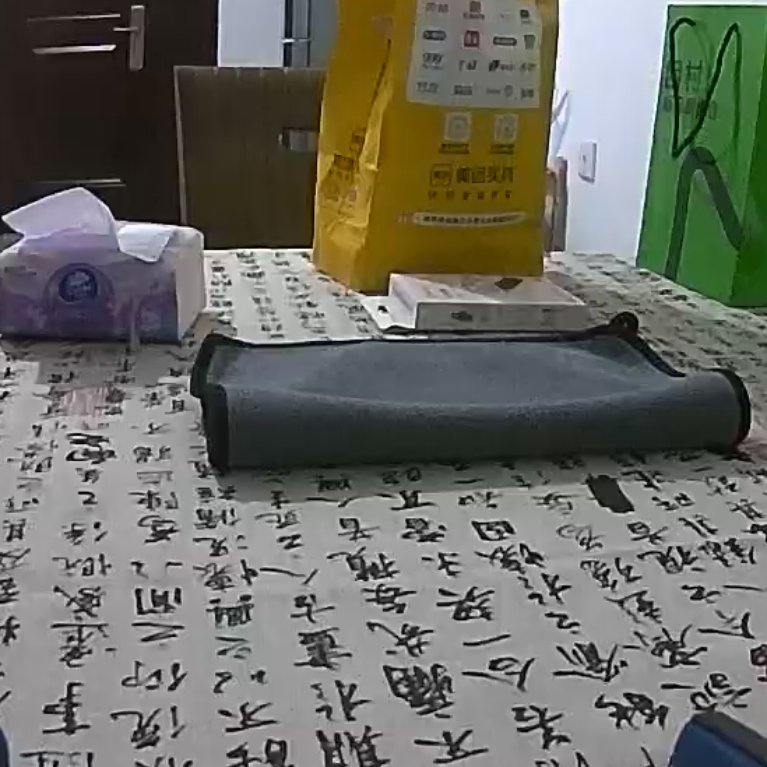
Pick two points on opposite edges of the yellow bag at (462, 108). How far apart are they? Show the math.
Physical span ≈ 19.0 cm
Opposite edges: (323, 99), (549, 115)
Apparent span = sqrt((549 - 323)^2 + (115 - 99)^2) = 227 px
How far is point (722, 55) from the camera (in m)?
0.832
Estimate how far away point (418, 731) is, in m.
0.316
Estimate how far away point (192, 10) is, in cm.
447.9
